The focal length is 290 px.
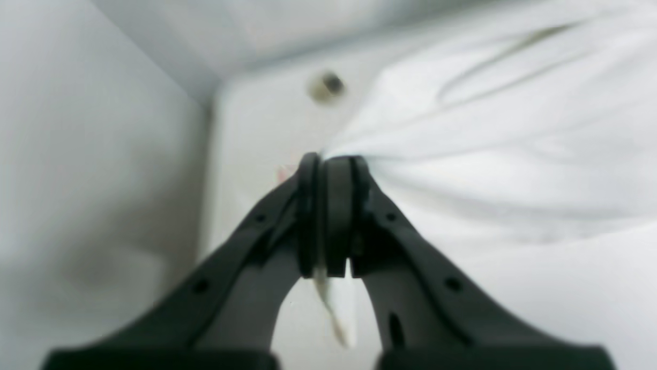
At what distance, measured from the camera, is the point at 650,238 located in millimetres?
290

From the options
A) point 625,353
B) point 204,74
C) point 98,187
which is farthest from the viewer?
point 204,74

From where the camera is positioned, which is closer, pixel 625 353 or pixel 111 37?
pixel 625 353

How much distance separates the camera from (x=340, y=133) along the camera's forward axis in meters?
0.497

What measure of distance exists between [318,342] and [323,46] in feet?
1.798

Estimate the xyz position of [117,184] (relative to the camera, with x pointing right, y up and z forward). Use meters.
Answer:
(-0.367, 0.000, 0.507)

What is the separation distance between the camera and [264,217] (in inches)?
3.38

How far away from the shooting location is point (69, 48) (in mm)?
476

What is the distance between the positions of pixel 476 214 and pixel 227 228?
1.241ft

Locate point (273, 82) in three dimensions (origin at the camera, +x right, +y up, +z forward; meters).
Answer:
(-0.118, 0.220, 0.629)

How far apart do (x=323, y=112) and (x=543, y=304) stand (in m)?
0.419

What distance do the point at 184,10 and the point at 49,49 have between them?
22.0 centimetres

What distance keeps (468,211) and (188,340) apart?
1.130ft

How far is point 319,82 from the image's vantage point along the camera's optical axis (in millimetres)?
575

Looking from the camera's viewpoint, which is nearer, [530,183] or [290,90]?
[530,183]

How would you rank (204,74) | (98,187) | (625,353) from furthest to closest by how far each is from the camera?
1. (204,74)
2. (98,187)
3. (625,353)

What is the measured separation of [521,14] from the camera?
0.469m

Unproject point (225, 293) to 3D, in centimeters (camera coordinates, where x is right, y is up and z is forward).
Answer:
(-2.1, -2.3, 6.0)

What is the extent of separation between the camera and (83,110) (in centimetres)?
48.1

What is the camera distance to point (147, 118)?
57.7 centimetres

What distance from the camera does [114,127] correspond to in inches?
20.48

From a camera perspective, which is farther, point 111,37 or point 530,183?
point 111,37

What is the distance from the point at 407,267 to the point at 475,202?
30.3 centimetres
